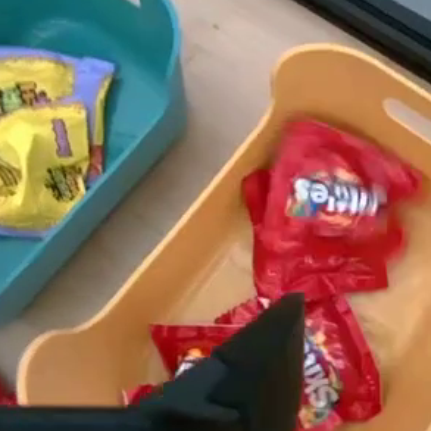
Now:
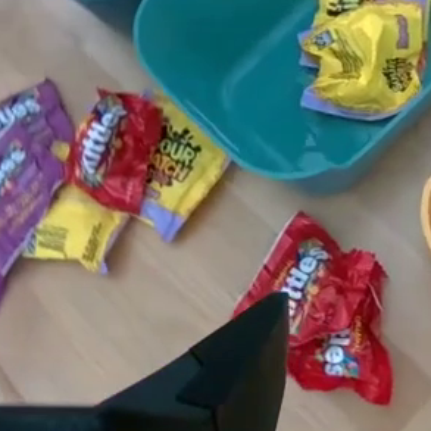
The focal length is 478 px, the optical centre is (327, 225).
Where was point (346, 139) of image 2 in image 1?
[14, 260]
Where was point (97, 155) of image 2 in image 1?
out of view
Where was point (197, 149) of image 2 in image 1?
out of view
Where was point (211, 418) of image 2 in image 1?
on the gripper
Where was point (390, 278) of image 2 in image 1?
hidden
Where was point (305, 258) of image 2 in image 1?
out of view
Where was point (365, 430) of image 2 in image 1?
out of view
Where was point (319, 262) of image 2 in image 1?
out of view
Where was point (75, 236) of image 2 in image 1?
out of view
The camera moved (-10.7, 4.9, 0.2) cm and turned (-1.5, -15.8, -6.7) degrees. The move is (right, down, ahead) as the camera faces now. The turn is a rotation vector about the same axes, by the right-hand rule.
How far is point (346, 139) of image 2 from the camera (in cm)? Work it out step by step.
In image 1: (14, 260)
Lens distortion: small
Corrected for the turn = (14, 260) rotated by (1.5, 15.8, 6.7) degrees = (176, 219)
Shift in x = 176 − 346 = -170 px
Pixels from centre = 176 − 327 = -151 px
Depth = (focal length × move right − pixels from centre × move ahead) / shift = (478 × (-10.7) − (-151) × 0.2) / (-170) = (-5114.6 − (-30.2)) / (-170) = -5084.4 / (-170) = 29.9 cm
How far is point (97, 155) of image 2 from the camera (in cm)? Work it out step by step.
In image 1: out of view, so can't triangulate
Estimated depth ≈ 28.5 cm
